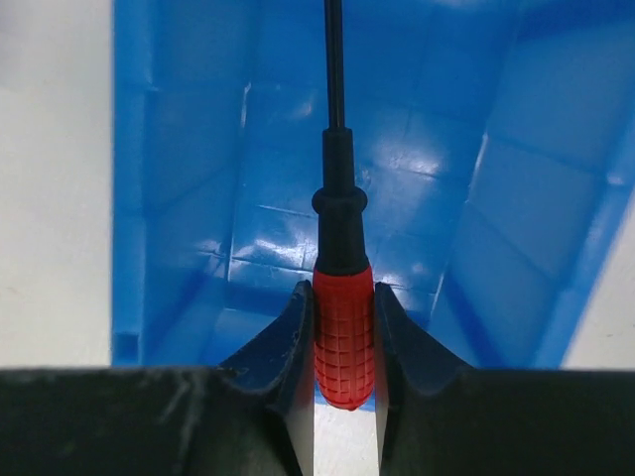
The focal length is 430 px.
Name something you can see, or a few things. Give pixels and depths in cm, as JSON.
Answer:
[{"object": "red handle", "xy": [343, 337], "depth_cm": 13.4}]

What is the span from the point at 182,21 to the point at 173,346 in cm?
12.6

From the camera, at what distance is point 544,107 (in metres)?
0.165

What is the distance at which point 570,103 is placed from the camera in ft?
0.482

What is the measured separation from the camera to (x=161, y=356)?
17.6 cm

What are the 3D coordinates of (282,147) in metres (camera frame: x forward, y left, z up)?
(0.233, 0.018, 0.049)

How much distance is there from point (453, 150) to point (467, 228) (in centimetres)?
4.3

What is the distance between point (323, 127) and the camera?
22.8 centimetres

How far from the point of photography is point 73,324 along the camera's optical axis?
11.08 inches

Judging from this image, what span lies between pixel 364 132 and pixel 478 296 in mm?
102

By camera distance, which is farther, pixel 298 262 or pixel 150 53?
pixel 298 262

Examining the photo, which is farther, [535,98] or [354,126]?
[354,126]

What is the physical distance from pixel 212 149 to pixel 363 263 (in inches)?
3.81

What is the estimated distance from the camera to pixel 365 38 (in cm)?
21.2

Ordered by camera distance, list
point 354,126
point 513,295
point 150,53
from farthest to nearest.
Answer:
point 354,126
point 513,295
point 150,53

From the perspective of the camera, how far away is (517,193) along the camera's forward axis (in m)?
0.176

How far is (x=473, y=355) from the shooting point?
191 millimetres

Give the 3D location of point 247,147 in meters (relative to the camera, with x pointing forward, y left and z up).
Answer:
(0.234, 0.037, 0.049)
